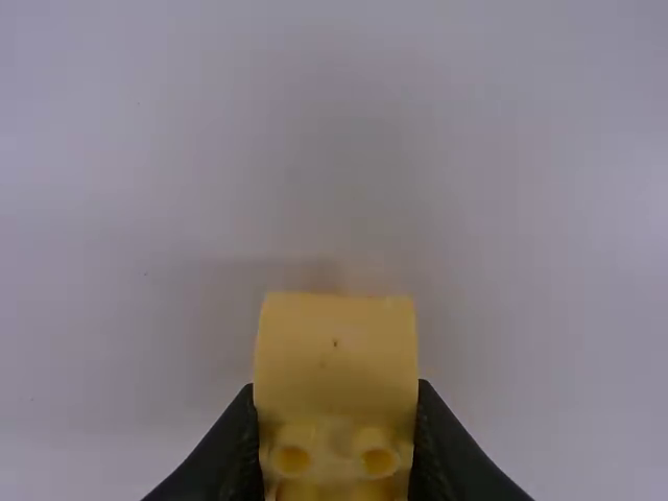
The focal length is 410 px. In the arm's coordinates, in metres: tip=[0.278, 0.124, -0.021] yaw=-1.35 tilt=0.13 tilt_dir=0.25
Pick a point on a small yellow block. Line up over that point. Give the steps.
Small yellow block: pixel (335, 355)
Going straight down, the gripper lands at: (338, 405)
Error right in the picture ≈ 0.000 m
Error up in the picture ≈ 0.019 m
Picture right, in the arm's axes = (cos(yaw), sin(yaw)) = (cos(-1.35), sin(-1.35)) = (0.219, -0.976)
Picture up, in the arm's axes = (-sin(yaw), cos(yaw)) = (0.976, 0.219)
Move = error right × picture right + error up × picture up = 0.000 × (0.219, -0.976) + 0.019 × (0.976, 0.219) = (0.019, 0.004) m
Goal = tip + move = (0.278, 0.124) + (0.019, 0.004) = (0.297, 0.128) m
Length of the move = √(0.019² + 0.004²) = 0.019 m
Already lined up (within 0.02 m)? 0.019 < 0.02, so yes
